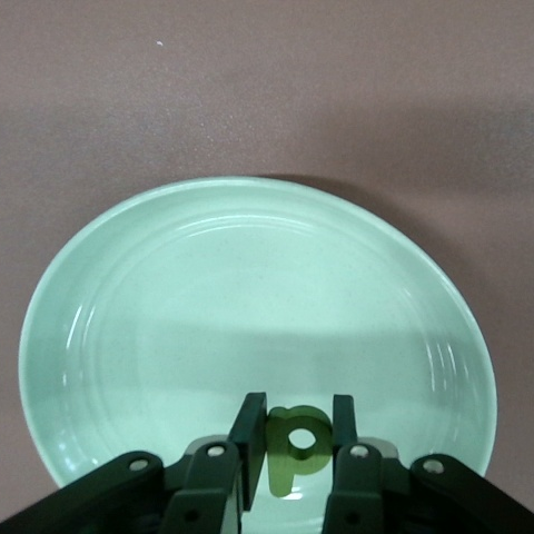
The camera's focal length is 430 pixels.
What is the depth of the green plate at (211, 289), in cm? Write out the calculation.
Real size ≈ 17.9 cm
Opposite edges: (22, 334), (474, 322)
Size in pixels = sqrt((474 - 22)^2 + (334 - 322)^2) = 452 px
Distance from the camera = focal length * real size / size in pixels = 430 * 17.9 / 452 = 17.0 cm
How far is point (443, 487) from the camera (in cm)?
10.1
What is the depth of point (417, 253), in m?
0.151
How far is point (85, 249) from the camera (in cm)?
16.7
